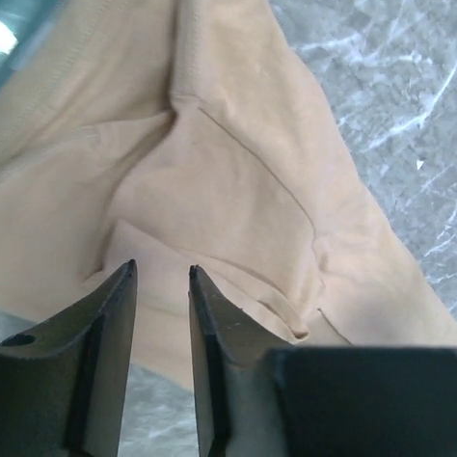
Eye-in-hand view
Current distance from fingertips to the tan cloth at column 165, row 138 in cm? Round it. Say it as you would aloud.
ten centimetres
